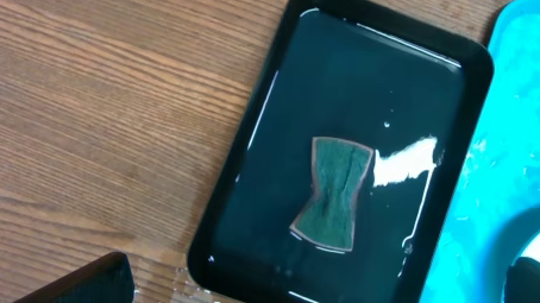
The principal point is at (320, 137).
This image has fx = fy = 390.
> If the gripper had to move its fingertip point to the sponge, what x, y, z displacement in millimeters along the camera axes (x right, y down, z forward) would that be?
[12, 13, 229]
